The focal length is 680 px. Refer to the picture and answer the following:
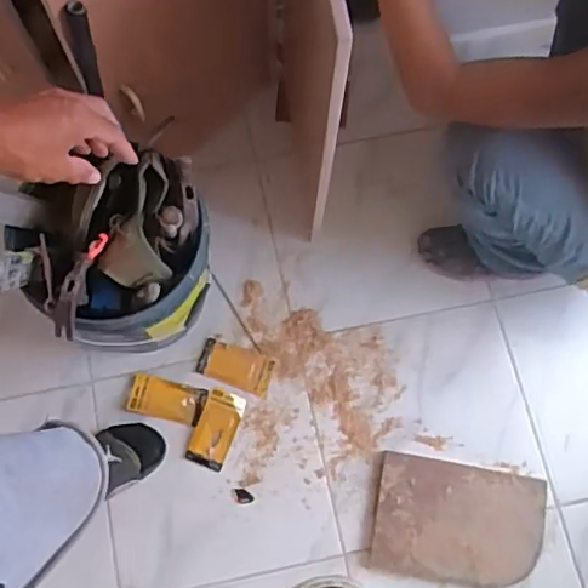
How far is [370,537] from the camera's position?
115.0 cm

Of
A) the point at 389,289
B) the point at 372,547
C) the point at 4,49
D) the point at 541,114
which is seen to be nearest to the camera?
the point at 541,114

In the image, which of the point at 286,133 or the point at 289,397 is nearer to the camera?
the point at 289,397

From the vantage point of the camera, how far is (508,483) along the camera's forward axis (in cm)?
117.4

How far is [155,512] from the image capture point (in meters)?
1.167

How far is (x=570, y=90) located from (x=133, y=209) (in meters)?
0.613

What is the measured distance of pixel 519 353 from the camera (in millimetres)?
1265

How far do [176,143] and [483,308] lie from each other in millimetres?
639

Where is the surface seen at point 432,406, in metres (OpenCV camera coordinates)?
(0.250, 0.204, 1.232)

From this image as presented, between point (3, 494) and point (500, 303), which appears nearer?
point (3, 494)

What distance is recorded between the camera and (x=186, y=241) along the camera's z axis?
101.5 cm

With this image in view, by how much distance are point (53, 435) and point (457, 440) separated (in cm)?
74.2

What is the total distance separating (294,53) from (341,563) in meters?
0.973

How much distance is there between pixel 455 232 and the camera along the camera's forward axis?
4.222 ft

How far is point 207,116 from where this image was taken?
1056 millimetres

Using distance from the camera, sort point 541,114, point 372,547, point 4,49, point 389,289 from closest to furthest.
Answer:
point 541,114, point 4,49, point 372,547, point 389,289

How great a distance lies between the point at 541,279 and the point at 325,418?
0.490 meters

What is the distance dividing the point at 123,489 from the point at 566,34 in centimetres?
111.7

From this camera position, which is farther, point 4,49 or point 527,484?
point 527,484

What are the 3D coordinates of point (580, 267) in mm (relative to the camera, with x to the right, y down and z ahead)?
(463, -43, 1107)

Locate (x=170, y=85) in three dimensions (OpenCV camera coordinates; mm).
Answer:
(-183, -308, 995)

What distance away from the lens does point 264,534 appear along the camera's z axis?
45.58 inches

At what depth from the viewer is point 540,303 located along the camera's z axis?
128.3 centimetres
